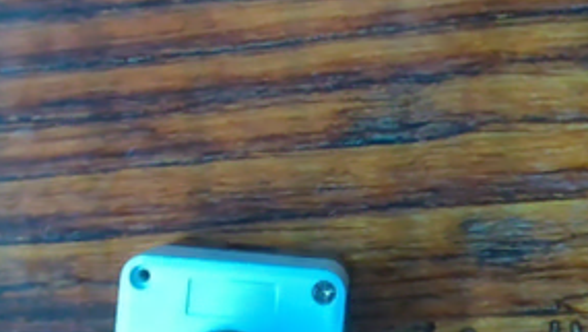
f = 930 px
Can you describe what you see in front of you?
I see a brown wooden surface with dark, streaky grain running across it. A pale blue or white plastic box with rounded corners sits at the bottom edge of the view, only partly visible.

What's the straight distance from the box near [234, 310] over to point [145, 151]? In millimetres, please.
about 97 millimeters

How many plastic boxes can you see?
I can see one plastic box.

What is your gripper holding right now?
Nothing that I can see; no gripper is in view.

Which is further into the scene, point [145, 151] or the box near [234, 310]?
point [145, 151]

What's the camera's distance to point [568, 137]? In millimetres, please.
about 352 millimeters

